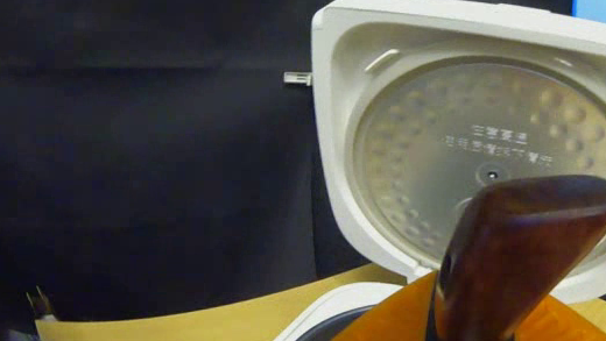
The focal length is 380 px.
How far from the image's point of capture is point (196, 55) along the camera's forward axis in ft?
2.90

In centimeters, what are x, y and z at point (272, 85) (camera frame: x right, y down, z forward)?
(-8.5, -23.3, 93.2)

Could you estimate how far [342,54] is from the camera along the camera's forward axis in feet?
0.69

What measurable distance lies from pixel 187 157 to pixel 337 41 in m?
0.82

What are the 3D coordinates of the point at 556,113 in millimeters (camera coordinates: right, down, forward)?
(135, -32, 166)

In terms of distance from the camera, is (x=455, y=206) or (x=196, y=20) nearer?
(x=455, y=206)

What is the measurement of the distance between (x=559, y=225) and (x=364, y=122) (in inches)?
7.48

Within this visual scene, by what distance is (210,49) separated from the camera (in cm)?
89.2

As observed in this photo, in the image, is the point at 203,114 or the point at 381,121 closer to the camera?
the point at 381,121

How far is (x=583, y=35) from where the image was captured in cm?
12.7

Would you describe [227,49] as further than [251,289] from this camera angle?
No

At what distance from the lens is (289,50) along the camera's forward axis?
2.796 ft

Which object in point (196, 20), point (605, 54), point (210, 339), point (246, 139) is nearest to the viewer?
point (605, 54)

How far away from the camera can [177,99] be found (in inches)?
35.56

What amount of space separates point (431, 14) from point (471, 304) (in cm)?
15.4

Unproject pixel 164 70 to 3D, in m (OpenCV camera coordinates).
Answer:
(-0.364, -0.245, 0.864)

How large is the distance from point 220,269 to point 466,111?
1.03 metres

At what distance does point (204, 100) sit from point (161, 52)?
0.18 metres

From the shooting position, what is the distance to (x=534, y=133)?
18.2 centimetres

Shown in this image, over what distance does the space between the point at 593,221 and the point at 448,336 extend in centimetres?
5.5

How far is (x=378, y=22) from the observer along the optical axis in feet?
0.59

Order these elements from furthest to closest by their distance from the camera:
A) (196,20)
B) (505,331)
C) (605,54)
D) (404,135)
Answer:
(196,20), (404,135), (605,54), (505,331)

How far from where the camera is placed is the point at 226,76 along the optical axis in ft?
3.00
